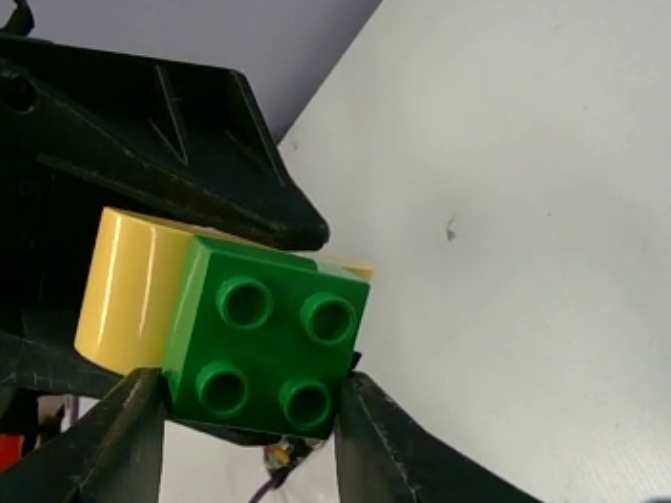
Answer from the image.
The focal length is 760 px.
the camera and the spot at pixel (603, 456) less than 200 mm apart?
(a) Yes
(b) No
b
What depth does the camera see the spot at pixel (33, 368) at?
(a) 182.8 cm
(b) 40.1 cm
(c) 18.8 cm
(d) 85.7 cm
c
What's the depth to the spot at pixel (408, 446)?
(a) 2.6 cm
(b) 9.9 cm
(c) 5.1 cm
b
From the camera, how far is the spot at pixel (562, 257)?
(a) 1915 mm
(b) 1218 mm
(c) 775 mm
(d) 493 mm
d
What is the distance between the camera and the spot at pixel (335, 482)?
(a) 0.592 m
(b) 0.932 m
a
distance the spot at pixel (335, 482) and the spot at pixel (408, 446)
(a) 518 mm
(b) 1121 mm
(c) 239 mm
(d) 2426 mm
a
